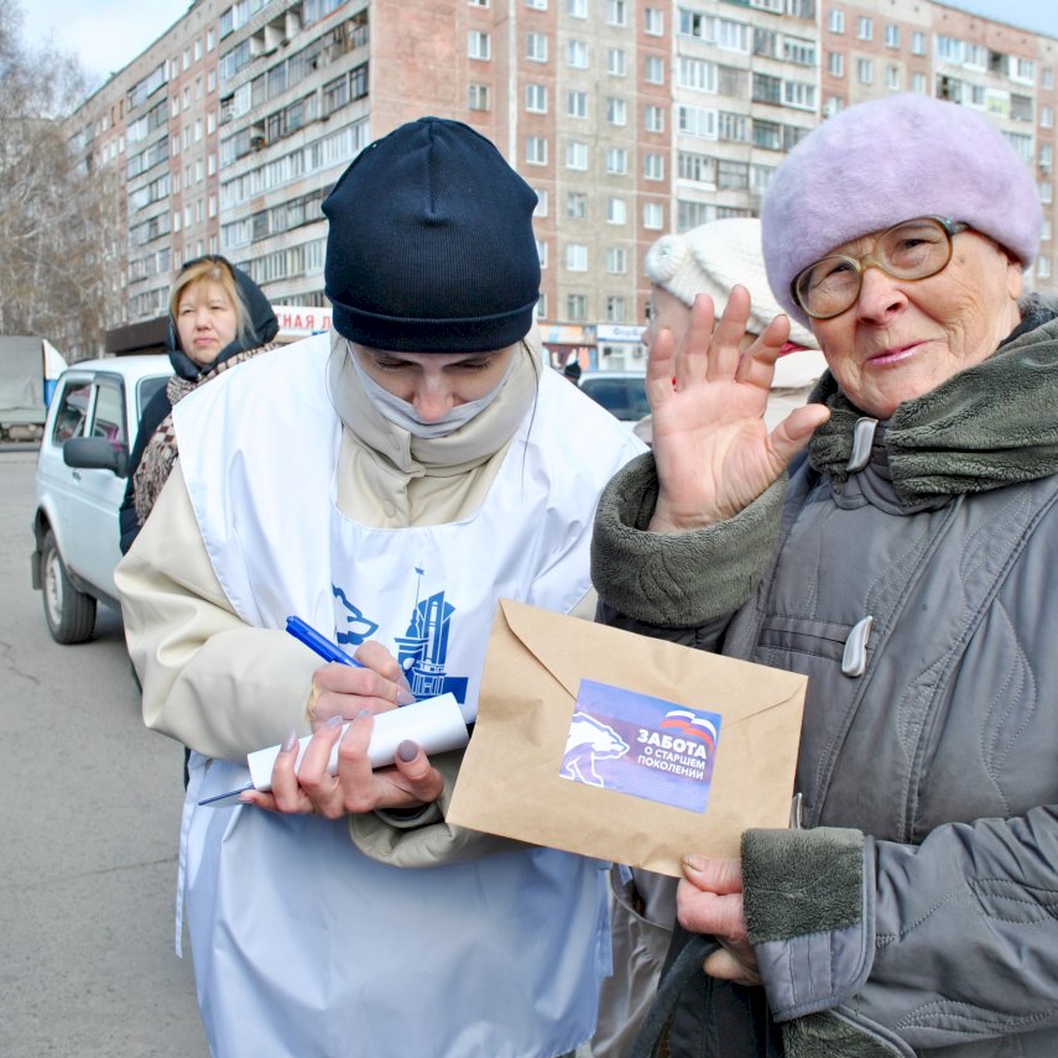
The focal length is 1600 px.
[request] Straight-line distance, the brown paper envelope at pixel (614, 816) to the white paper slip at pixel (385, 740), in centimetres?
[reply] 19.4cm
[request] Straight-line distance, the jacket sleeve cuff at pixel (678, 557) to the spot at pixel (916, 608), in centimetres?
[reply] 17.1cm
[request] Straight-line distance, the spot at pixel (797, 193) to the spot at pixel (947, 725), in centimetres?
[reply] 40.9cm
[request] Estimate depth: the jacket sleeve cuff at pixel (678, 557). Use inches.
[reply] 45.1in
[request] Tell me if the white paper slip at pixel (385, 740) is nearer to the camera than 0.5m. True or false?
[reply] false
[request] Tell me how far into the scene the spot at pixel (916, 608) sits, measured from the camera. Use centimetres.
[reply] 109.4cm
